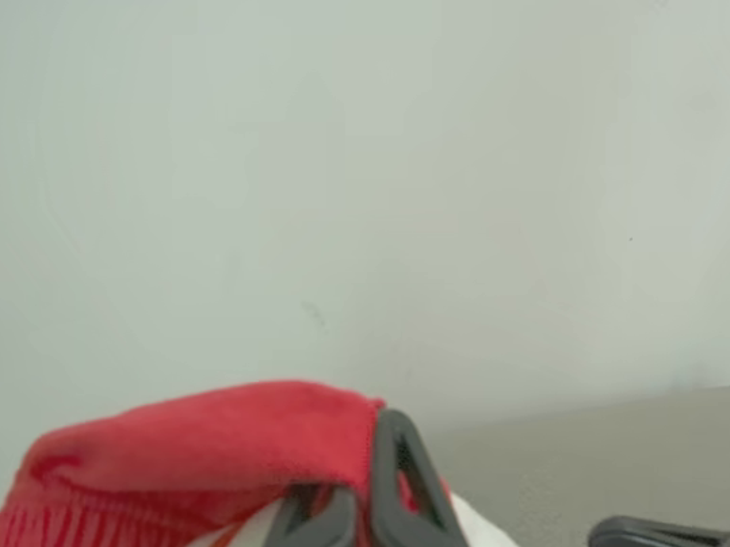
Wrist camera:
<question>In terms of distance to the camera, which is greater: the point at (339, 222) or the point at (351, 465)?</question>
<answer>point at (339, 222)</answer>
<question>Give me the range from the camera to the point at (22, 165). In m, please. Just the number.</question>
<answer>0.513</answer>
<question>Going by depth from the camera, is the point at (53, 159) the nearer one relative to the point at (350, 291)?</question>
<answer>yes</answer>
<question>The point at (401, 167) — depth? In m, please. Just the number.</question>
<answer>0.728</answer>
<question>What's the z-distance of the point at (324, 294) from the camera? In m, please. Just the number.</question>
<answer>0.722</answer>
